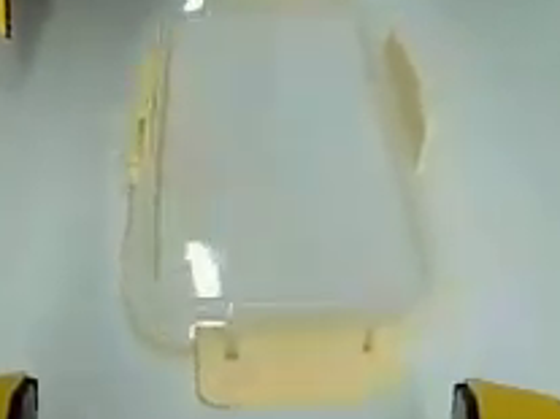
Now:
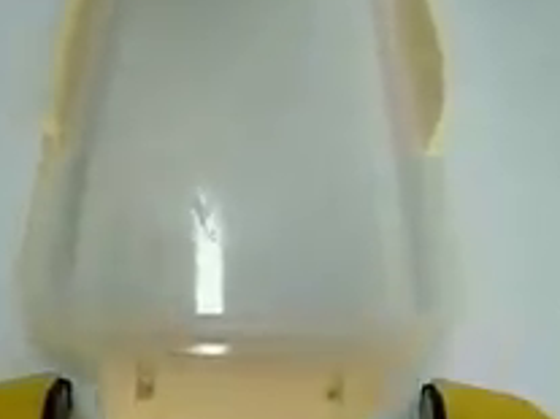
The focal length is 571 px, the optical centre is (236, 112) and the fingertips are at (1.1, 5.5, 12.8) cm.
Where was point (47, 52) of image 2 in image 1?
[112, 112]
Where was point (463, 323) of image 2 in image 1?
[457, 293]
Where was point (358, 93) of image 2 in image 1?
[360, 132]
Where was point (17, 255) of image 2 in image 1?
[112, 265]
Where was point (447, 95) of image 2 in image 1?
[428, 127]
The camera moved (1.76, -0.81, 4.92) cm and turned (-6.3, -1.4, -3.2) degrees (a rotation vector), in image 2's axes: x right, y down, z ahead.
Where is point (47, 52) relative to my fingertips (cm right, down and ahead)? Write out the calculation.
In image 1: (112, 112)
Lens distortion: small
Without the rotation = (112, 112) rotated by (6.3, 1.4, 3.2) degrees = (128, 43)
Shift in x = 128 - 47 = 81 px
Pixels from centre = 128 - 236 = -108 px
Depth = (focal length * move right - pixels from centre * move ahead) / shift = (571 * 1.76 - (-108) * 4.92) / 81 = (1004.96 - (-531.36)) / 81 = 1536.32 / 81 = 19.0 cm
Right of the camera ~ -6.5 cm
Down from the camera ~ -2.1 cm
From the fingertips = (right, down, depth) - fingertips = (-6.5, -2.1, 19.0) - (1.1, 5.5, 12.8) = (-7.6, -7.6, 6.2) cm
Would closing now pinch that exact spot? no
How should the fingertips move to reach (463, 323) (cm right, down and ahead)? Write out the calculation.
In image 1: (457, 293)
Lens distortion: large, but it has little effect on this depth
Without the rotation = (457, 293) rotated by (6.3, 1.4, 3.2) degrees = (458, 239)
Shift in y = 239 - 323 = -84 px
Pixels from centre = 239 - 112 = 127 px
Depth = (focal length * move down - pixels from centre * move ahead) / shift = (571 * (-0.81) - 127 * 4.92) / (-84) = (-462.51 - 624.84) / (-84) = -1087.35 / (-84) = 12.9 cm
Right of the camera ~ 5.8 cm
Down from the camera ~ 5.4 cm
From the fingertips = (right, down, depth) - fingertips = (5.8, 5.4, 12.9) - (1.1, 5.5, 12.8) = (4.7, -0.1, 0.1) cm
Would closing now pinch that exact spot? maybe
